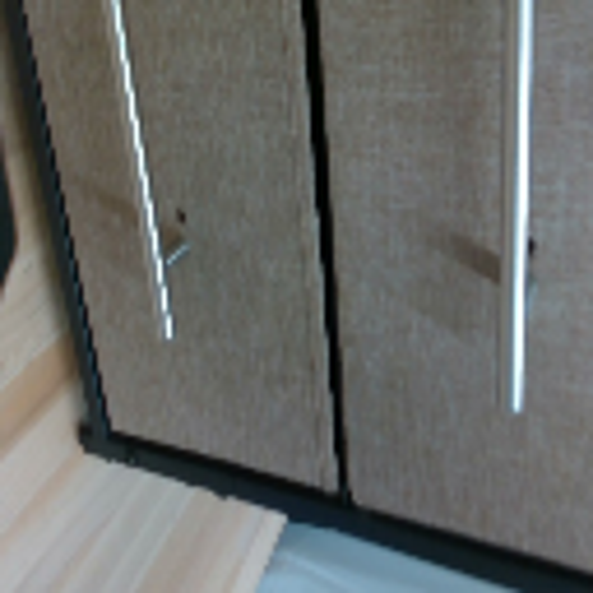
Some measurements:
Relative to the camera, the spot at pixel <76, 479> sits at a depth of 48 centimeters.
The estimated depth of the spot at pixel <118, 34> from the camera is 34 centimeters.
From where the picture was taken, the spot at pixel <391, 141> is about 30 centimeters away.
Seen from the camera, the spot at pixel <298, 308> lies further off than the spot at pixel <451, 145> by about 7 centimeters.
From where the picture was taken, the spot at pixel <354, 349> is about 34 centimeters away.
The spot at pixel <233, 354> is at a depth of 39 centimeters.
